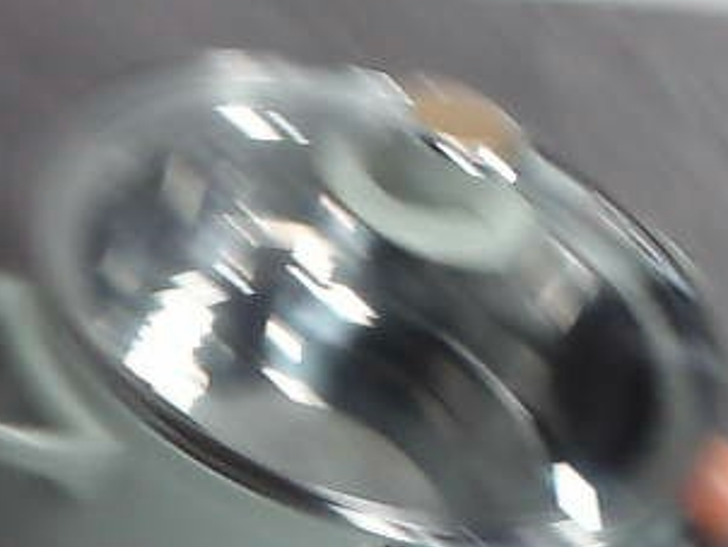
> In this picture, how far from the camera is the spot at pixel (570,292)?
43.7 centimetres
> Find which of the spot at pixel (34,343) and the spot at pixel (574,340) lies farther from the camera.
the spot at pixel (574,340)
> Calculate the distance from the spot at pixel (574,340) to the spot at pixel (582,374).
1.4 centimetres
